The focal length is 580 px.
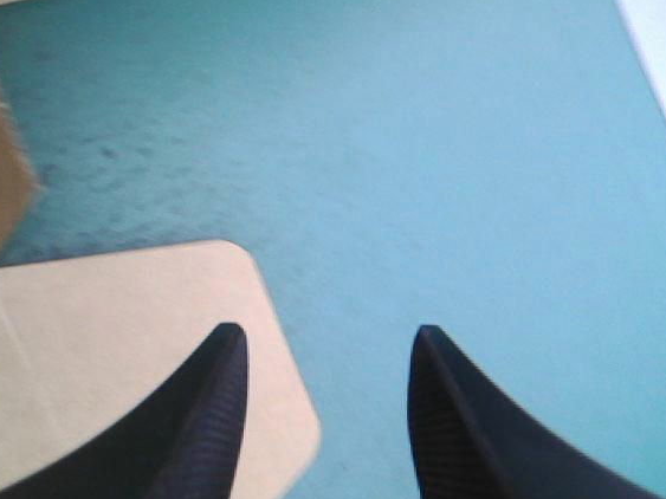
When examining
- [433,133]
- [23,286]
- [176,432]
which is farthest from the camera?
[433,133]

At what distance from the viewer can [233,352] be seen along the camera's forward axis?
104mm

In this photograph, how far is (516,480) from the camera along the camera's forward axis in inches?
2.77

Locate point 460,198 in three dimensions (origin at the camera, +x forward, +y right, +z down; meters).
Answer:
(0.325, 0.071, -0.029)

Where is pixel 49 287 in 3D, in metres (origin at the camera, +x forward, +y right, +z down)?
(0.240, -0.116, 0.016)

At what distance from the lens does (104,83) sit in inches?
9.55

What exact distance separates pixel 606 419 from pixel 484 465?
349 mm

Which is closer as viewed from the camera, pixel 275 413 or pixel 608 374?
pixel 275 413

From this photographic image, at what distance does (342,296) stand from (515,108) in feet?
0.501

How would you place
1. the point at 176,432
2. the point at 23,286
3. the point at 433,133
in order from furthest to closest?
the point at 433,133
the point at 23,286
the point at 176,432

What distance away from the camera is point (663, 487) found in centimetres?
40.0

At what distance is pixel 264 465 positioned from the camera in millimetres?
283

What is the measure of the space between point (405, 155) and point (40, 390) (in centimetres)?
20.2

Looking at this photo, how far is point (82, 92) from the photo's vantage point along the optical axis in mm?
239

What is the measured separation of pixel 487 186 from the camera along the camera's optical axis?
333mm

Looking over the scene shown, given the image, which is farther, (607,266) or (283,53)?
(607,266)

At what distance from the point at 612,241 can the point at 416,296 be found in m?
0.148

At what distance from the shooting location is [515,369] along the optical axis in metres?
0.347

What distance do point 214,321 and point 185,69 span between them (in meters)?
0.115

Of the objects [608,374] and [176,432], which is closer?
[176,432]

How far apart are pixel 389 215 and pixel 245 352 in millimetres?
202

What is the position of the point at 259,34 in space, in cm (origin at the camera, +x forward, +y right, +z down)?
(27.1, -3.5, -10.1)

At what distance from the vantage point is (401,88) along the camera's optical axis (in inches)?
12.01
